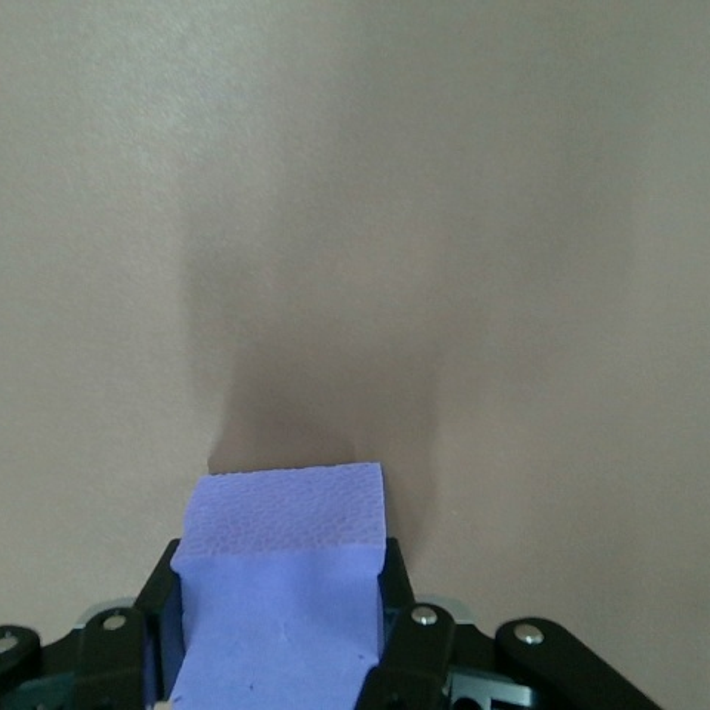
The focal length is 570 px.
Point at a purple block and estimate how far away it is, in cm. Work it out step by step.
Location: (280, 555)
Edges: (182, 586), (377, 586)
Span in the image = 377 − 182 = 195 px
Physical span ≈ 4.7 cm
Depth = focal length × physical span / span in the image = 570 × 4.7 / 195 = 13.7 cm
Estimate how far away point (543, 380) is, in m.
0.193
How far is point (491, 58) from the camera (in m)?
0.177
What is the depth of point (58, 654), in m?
0.111
